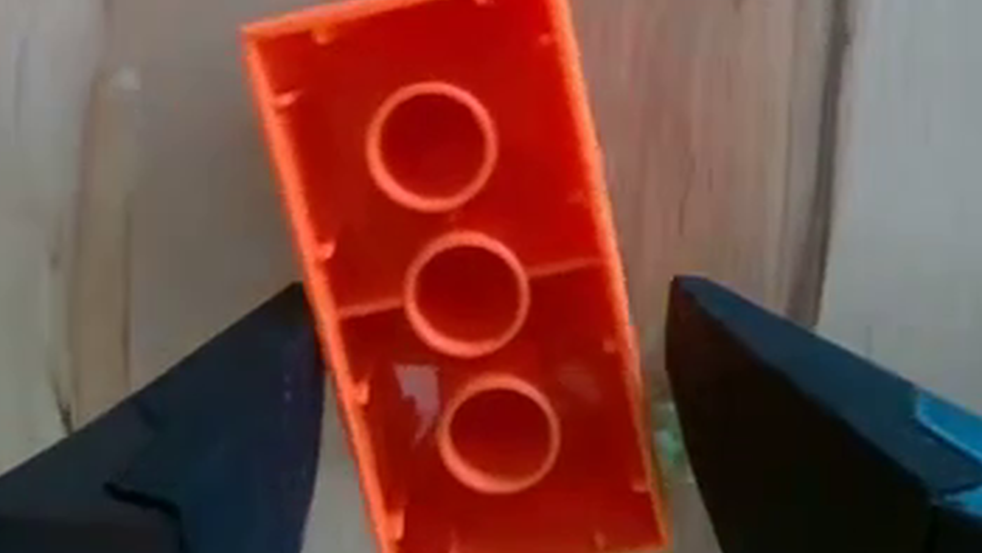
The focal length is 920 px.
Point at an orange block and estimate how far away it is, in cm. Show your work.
Pixel: (419, 82)
Endpoints: (316, 313), (615, 250)
Apparent size = √((615 - 316)² + (313 - 250)²) = 306 px
Real size ≈ 3.1 cm
Distance from the camera = focal length · real size / apparent size = 920 · 3.1 / 306 = 9.3 cm
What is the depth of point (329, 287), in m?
0.095
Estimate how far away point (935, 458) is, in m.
0.063
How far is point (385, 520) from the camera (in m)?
0.098
